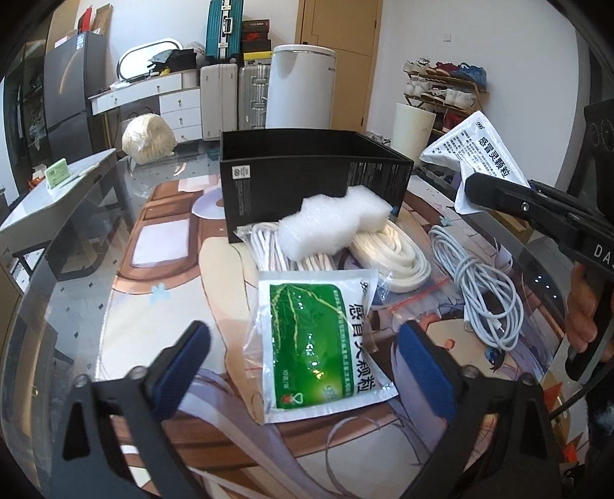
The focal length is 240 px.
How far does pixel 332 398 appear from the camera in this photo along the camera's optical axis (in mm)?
104

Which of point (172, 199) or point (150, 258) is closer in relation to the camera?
point (150, 258)

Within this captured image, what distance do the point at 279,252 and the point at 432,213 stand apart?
0.234 metres

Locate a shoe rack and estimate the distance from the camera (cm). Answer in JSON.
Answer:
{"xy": [445, 88], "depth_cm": 115.2}

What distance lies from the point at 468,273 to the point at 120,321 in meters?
0.265

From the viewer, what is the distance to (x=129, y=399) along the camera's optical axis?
0.046 metres

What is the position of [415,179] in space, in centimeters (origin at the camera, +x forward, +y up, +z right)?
(37.6, 13.5, 19.6)

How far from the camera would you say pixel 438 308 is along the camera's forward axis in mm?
162

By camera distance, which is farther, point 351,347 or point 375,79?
point 375,79

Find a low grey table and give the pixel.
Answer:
[40, 204]

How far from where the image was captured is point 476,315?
14.2 cm

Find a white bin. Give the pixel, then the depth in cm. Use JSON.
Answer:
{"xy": [301, 88], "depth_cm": 37.0}

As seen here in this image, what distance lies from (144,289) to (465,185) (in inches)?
9.13

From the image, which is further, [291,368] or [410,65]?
[410,65]

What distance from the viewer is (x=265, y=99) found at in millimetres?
1577

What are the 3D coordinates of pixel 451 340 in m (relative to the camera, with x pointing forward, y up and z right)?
(0.139, -0.062, 0.105)

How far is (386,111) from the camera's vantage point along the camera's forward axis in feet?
6.776

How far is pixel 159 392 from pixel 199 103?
2.034 metres

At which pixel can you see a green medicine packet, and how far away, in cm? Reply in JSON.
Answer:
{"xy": [315, 342], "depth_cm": 11.4}

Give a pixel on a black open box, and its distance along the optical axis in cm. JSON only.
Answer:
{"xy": [307, 173], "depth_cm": 17.7}

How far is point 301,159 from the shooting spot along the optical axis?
0.168 meters

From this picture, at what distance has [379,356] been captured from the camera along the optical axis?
13.0cm
